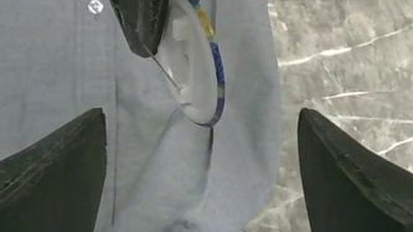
* **Euclidean distance to the brooch at (206, 76) from fingertips:** 2cm
